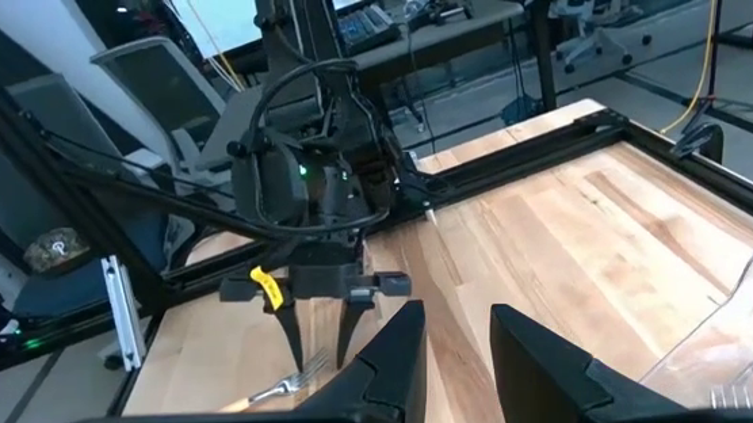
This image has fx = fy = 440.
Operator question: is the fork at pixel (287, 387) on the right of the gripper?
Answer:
no
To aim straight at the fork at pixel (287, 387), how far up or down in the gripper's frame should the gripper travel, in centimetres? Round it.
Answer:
24 centimetres down
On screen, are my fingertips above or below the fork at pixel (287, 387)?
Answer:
above
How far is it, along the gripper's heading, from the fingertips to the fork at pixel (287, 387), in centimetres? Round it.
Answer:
28 centimetres
